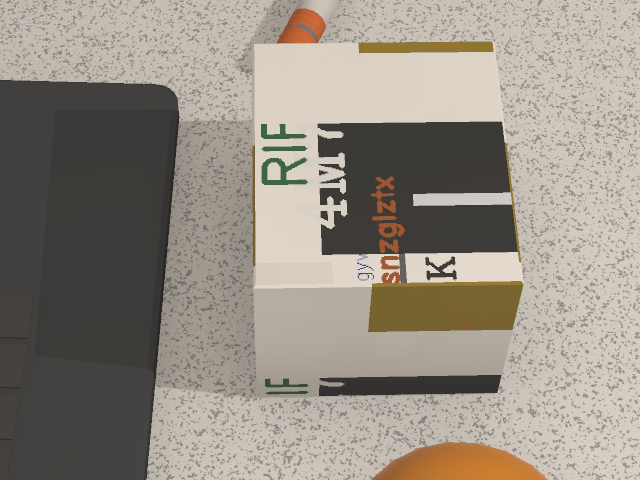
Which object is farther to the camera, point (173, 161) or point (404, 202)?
point (173, 161)

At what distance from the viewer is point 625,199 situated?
0.570m

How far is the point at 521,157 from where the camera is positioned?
58.0 cm

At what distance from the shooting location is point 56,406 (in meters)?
0.504

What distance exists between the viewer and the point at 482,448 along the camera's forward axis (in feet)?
1.474

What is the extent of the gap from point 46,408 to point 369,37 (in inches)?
8.11

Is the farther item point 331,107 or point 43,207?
point 43,207

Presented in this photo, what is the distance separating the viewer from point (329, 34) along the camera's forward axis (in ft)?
2.010

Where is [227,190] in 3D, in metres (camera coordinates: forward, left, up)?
(0.569, 0.034, 0.018)

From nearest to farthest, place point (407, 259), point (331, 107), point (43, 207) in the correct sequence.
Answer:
point (407, 259) < point (331, 107) < point (43, 207)

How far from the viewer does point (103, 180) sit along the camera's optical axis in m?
0.556

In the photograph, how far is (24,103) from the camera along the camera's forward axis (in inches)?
22.64

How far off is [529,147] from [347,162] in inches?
4.66

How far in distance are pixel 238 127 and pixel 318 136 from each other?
0.097 metres

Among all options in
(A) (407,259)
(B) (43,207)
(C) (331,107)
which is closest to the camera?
(A) (407,259)

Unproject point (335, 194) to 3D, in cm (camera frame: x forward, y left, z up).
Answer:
(48.1, -0.5, 1.4)

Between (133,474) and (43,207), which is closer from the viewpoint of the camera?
(133,474)

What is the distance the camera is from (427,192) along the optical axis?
0.483 meters

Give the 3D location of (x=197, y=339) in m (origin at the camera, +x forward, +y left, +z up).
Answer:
(0.533, 0.043, -0.035)

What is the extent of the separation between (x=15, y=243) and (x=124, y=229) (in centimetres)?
3.8

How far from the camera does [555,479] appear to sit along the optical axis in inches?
19.93

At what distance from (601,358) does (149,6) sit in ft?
0.762

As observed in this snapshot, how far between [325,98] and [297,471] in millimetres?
123
